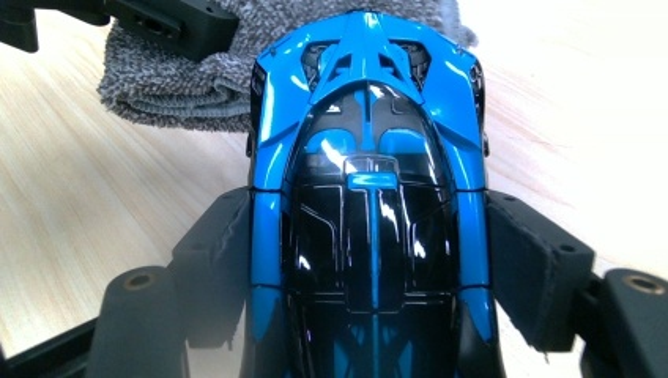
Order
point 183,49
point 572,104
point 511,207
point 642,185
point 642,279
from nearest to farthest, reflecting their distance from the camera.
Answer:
point 642,279
point 511,207
point 183,49
point 642,185
point 572,104

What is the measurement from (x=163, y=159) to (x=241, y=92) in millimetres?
110

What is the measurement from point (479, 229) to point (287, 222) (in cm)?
4.5

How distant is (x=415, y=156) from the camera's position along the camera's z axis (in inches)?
3.13

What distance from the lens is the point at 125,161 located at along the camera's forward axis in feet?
0.751

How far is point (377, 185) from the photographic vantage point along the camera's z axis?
7.7 centimetres

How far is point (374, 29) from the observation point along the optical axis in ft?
0.307

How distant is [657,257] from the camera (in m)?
0.183

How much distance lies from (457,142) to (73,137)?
268 mm

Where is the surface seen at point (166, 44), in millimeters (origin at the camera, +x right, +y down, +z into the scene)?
(-66, -57, 135)

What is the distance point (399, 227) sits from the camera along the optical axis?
0.255ft

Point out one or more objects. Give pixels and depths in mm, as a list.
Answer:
- grey cloth (181, 74): 139 mm
- blue toy car (367, 181): 78 mm

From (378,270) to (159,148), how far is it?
0.207 metres

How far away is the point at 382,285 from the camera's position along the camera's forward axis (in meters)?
0.077

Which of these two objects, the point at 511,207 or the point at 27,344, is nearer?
the point at 511,207

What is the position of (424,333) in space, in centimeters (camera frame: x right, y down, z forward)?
(2.1, 3.3, 7.7)

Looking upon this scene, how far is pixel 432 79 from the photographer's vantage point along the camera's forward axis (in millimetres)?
87

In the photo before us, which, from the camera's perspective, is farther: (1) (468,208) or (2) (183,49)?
(2) (183,49)
